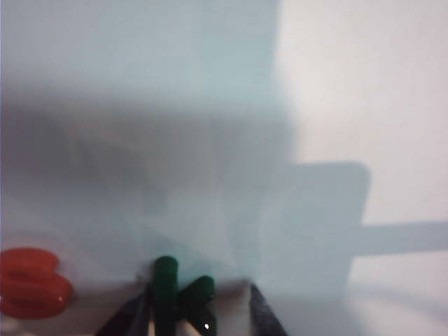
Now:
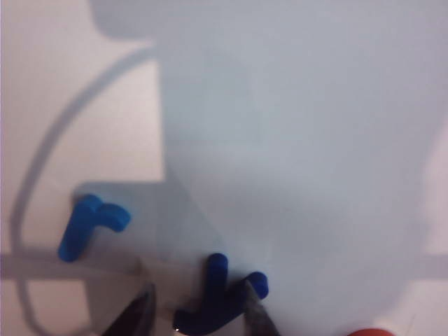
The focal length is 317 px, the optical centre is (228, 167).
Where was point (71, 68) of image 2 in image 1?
out of view
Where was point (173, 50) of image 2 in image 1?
out of view
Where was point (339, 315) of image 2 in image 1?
out of view
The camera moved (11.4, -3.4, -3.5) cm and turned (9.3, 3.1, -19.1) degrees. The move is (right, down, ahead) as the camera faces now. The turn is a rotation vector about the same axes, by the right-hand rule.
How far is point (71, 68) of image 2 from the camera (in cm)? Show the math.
Same point in image 1: out of view, so can't triangulate
Depth ≈ 9.1 cm
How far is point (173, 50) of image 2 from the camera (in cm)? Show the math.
Same point in image 1: out of view, so can't triangulate
Depth ≈ 8.9 cm
